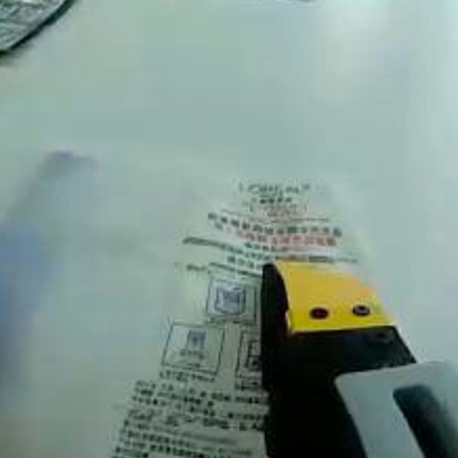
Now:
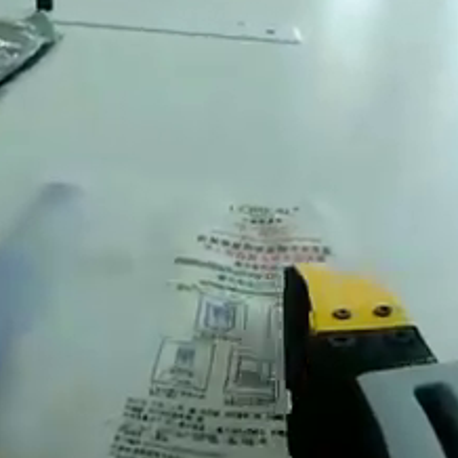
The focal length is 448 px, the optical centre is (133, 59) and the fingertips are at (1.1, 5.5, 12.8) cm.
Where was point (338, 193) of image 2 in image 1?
[347, 165]
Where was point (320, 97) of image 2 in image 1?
[329, 62]
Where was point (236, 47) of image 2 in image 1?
[251, 4]
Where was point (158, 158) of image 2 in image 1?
[180, 115]
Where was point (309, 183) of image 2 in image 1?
[317, 157]
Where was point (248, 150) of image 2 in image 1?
[264, 109]
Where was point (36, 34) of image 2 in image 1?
out of view
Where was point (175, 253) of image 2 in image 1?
[185, 232]
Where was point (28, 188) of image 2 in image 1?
[48, 153]
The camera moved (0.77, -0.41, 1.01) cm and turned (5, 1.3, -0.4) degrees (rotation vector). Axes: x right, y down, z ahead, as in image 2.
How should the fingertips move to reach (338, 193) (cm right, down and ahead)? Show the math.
Same point in image 1: (347, 165)
Lens distortion: too large to triangulate
Estimated depth ≈ 17.5 cm
Right of the camera ≈ 9.0 cm
Down from the camera ≈ 5.9 cm
From the fingertips = (right, down, depth) − fingertips = (9.0, 5.9, 17.5) − (1.1, 5.5, 12.8) = (7.9, 0.4, 4.7) cm
Between the fingers? no
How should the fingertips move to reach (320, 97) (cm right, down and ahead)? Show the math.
Same point in image 1: (329, 62)
Lens distortion: too large to triangulate
Estimated depth ≈ 27.2 cm
Right of the camera ≈ 12.1 cm
Down from the camera ≈ 2.5 cm
From the fingertips = (right, down, depth) − fingertips = (12.1, 2.5, 27.2) − (1.1, 5.5, 12.8) = (11.0, -3.0, 14.4) cm
Between the fingers? no
